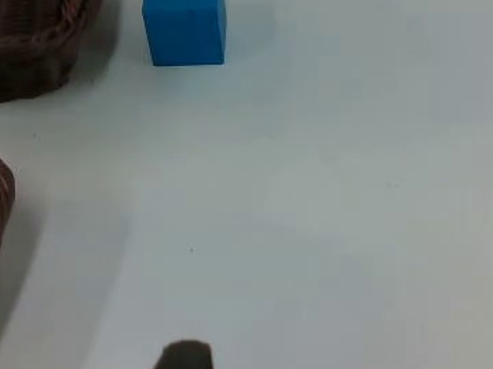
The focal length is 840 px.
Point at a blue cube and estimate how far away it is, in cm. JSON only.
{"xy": [182, 14], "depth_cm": 53.7}
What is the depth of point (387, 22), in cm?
58.9
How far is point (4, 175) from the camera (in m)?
0.43
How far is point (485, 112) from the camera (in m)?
0.53
